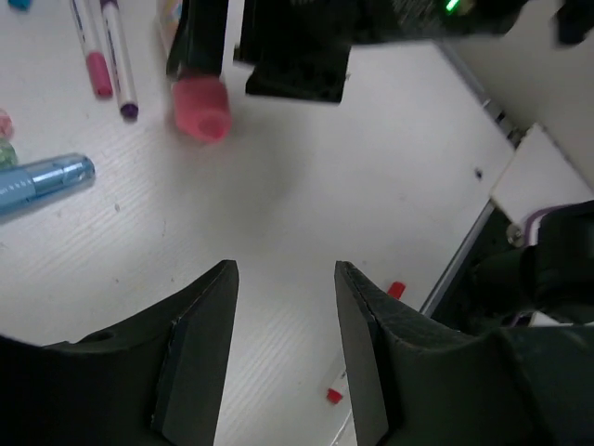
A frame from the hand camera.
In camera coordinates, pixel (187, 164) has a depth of 285 mm.
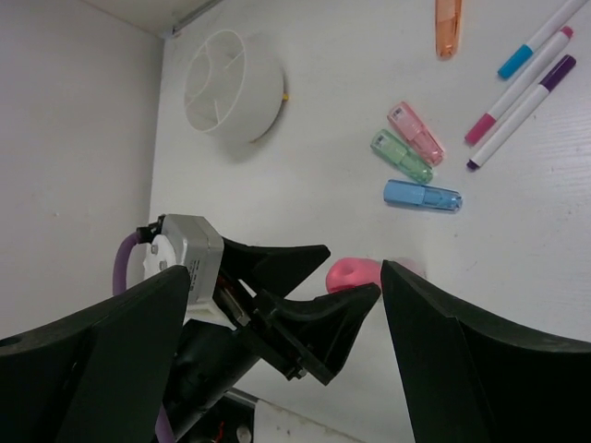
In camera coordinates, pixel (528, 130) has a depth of 337 mm.
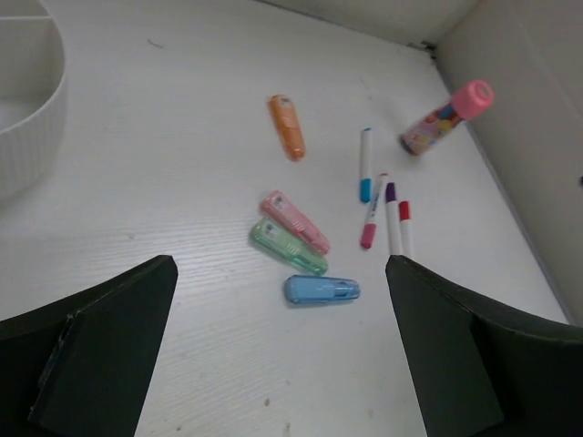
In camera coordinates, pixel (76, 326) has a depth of 83 mm.
